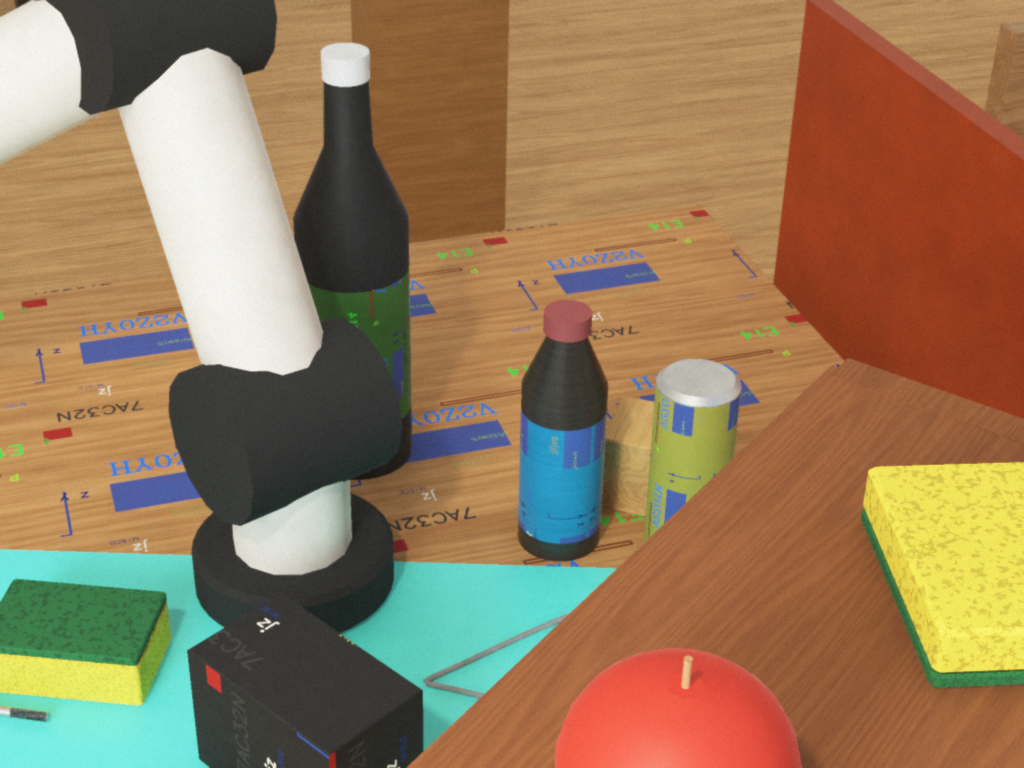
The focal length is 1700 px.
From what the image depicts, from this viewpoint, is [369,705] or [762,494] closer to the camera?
[762,494]

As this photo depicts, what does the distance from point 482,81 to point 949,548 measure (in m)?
2.057

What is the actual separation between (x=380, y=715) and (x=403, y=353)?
34.2cm

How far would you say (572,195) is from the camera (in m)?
3.186

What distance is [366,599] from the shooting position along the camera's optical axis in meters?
1.046

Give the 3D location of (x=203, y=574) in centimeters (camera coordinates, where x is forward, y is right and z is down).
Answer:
(104.3, -19.0, 11.7)

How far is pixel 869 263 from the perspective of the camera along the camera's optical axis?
1.462 metres

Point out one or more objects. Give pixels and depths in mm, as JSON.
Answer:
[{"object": "box", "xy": [299, 697], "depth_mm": 881}, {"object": "bolt", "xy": [24, 714], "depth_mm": 974}]

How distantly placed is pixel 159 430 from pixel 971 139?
643 millimetres

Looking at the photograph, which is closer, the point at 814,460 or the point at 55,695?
the point at 814,460

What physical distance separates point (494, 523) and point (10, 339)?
447 mm

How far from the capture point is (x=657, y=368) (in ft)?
4.327

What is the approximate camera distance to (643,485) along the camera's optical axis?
1.143 meters

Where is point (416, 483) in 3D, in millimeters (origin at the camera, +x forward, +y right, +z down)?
(1185, -67, 69)

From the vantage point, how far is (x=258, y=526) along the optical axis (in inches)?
40.35

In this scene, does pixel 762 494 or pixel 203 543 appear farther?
pixel 203 543

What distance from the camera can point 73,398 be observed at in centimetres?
126.7

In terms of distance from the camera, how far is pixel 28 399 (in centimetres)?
126.5
